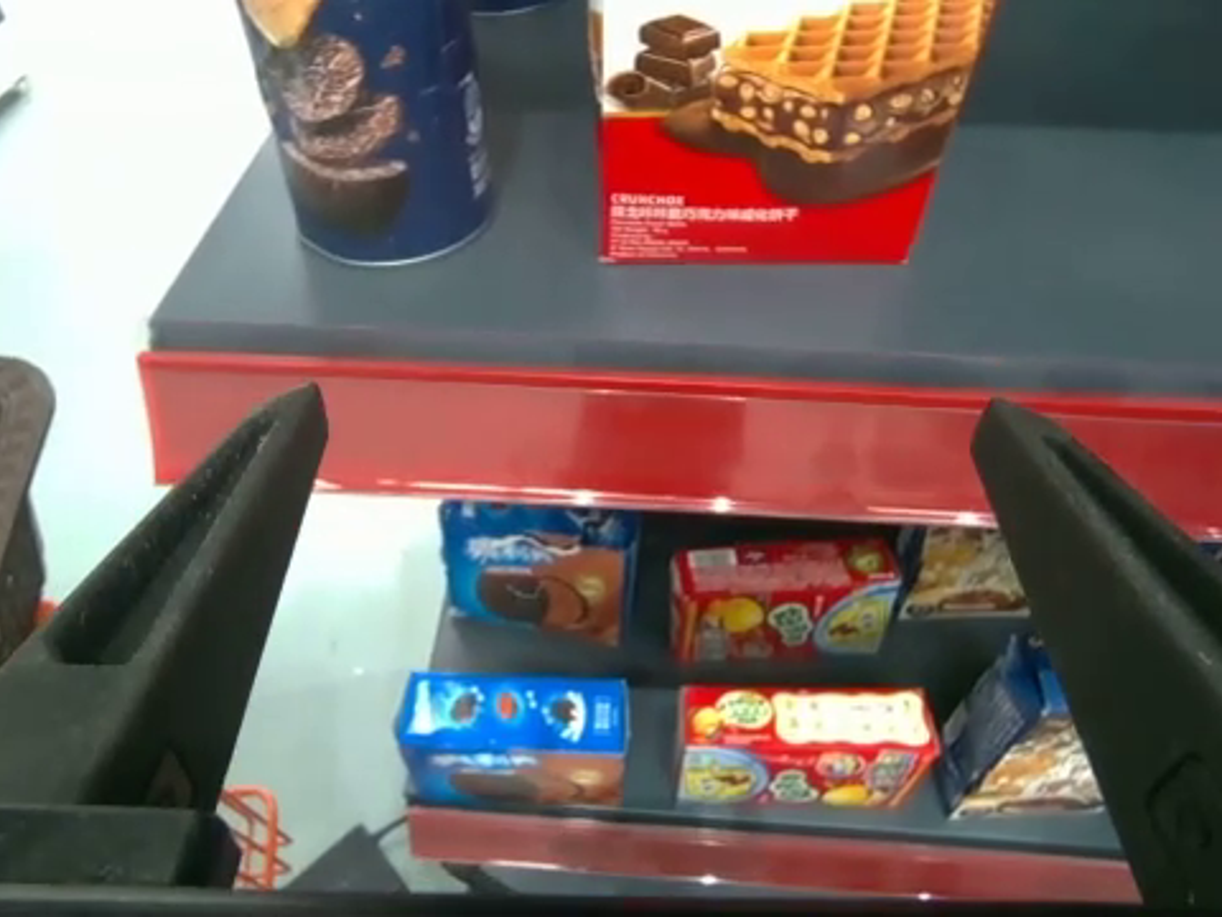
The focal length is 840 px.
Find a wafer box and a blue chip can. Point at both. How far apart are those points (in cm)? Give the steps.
Wafer box: pixel (772, 128), depth ~ 22.5 cm
Blue chip can: pixel (380, 128), depth ~ 22.9 cm
Gap in the image plane ~ 10.7 cm
Depth gap = 22.9 - 22.5 = 0.4 cm
Straight-line distance = sqrt(gap in the image plane**2 + depth gap**2) = sqrt(10.7**2 + 0.4**2) = 10.7 cm
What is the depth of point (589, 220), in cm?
27.5
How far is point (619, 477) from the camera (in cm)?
24.5
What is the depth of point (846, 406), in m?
0.230
